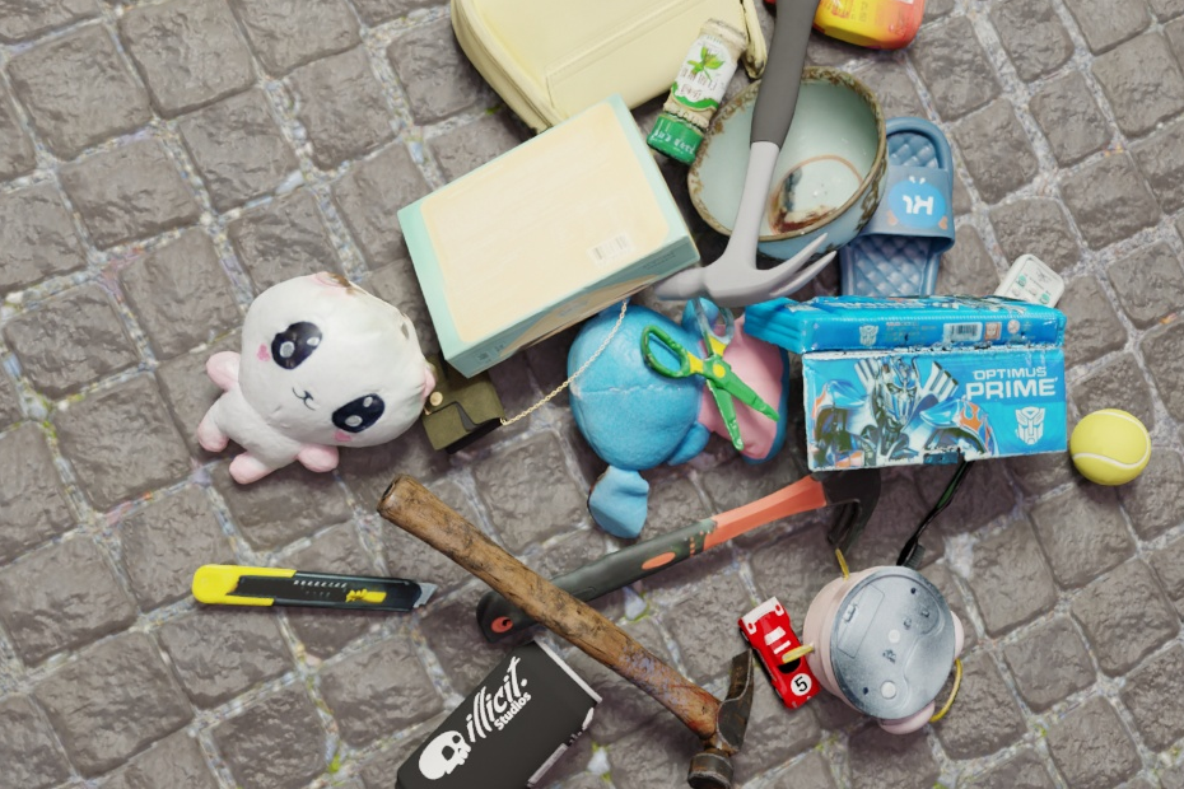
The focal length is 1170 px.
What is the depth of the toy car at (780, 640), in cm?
94.1
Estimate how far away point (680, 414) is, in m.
0.861
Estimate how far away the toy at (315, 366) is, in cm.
84.7
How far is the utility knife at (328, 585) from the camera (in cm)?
86.8
